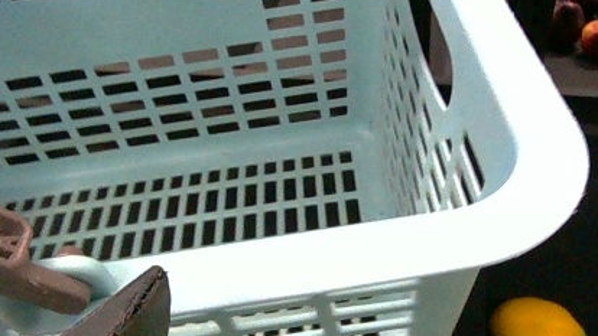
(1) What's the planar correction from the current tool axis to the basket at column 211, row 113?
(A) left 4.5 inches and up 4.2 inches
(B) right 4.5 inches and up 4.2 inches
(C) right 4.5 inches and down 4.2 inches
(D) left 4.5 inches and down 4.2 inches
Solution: D
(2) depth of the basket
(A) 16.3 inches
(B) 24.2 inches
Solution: A
